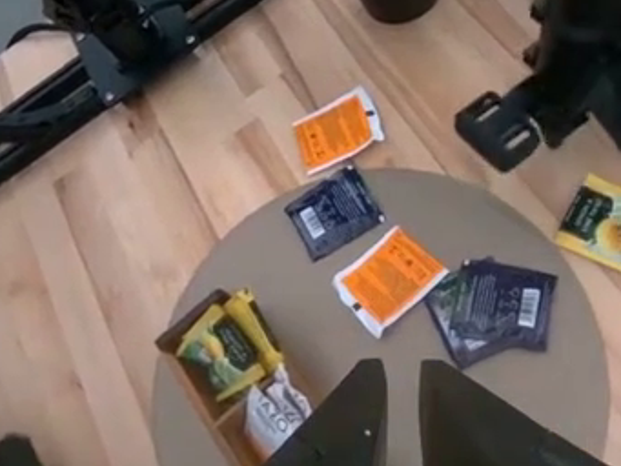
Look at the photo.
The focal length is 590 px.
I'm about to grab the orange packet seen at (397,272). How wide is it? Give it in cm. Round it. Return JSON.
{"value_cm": 8}
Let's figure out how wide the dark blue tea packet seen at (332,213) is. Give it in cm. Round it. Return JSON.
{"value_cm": 7}
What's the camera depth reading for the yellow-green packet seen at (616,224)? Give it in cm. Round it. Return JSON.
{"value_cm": 46}
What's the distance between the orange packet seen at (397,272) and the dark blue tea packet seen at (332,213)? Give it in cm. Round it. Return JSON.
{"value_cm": 8}
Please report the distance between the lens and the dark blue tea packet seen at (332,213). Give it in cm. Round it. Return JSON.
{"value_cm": 53}
